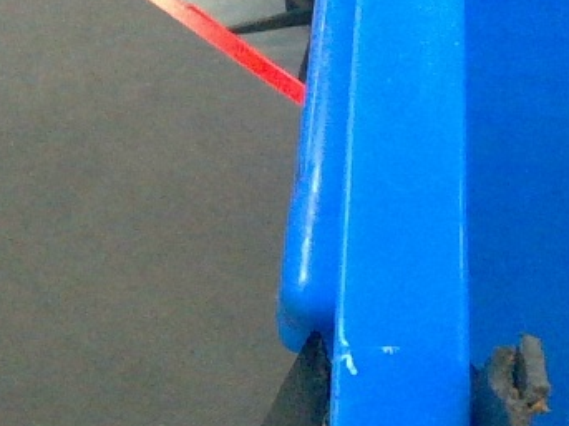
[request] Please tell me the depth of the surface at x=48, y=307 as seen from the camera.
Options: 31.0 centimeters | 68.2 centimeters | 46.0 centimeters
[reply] 46.0 centimeters
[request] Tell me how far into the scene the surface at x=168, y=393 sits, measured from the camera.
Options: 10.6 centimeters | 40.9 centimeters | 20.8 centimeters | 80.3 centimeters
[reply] 40.9 centimeters
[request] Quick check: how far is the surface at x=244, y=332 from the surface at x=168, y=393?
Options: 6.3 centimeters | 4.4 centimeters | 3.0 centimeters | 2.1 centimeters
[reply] 6.3 centimeters
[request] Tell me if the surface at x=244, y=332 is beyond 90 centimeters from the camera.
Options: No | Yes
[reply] No
